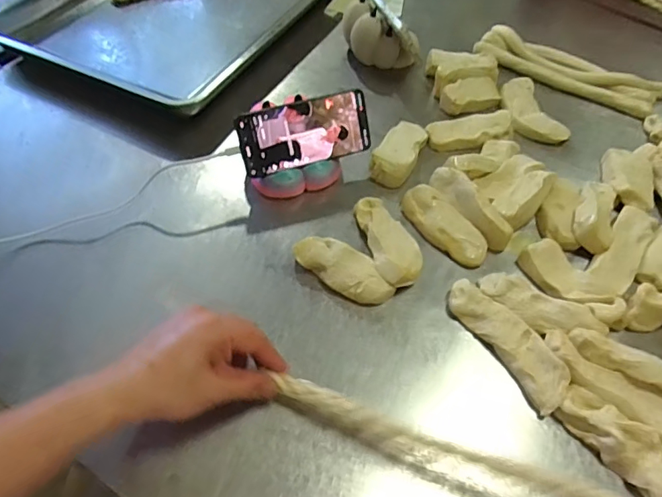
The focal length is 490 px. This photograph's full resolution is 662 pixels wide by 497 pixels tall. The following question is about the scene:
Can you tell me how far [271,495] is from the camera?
41.3cm

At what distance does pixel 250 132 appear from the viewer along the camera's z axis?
22.82 inches

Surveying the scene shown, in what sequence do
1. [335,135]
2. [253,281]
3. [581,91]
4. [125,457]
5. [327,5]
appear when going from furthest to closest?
[327,5]
[581,91]
[335,135]
[253,281]
[125,457]

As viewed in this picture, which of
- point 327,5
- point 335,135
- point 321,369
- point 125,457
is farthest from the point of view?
point 327,5

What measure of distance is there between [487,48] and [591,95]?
17.6 cm

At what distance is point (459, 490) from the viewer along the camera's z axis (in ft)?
1.40

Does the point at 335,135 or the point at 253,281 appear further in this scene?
the point at 335,135

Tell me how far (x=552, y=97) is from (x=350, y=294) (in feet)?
1.59

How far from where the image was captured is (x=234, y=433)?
0.44 m

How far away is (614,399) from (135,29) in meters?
0.86

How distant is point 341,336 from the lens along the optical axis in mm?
506

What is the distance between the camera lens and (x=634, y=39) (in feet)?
2.96

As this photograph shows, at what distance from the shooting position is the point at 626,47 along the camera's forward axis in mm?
899

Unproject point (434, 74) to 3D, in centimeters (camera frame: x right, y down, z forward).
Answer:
(15.8, -26.4, 75.0)

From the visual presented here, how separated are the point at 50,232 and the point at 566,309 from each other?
56.8cm

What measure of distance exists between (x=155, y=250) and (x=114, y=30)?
0.47m

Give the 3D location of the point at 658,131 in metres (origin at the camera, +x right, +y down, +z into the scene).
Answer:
(0.469, -0.168, 0.707)

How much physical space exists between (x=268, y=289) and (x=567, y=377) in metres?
0.31

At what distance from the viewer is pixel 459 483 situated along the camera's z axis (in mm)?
429

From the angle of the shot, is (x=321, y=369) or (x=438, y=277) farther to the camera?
(x=438, y=277)

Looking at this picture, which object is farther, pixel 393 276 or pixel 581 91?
pixel 581 91

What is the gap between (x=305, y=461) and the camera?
0.43m

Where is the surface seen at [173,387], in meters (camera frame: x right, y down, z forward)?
(-0.122, 0.108, 0.383)
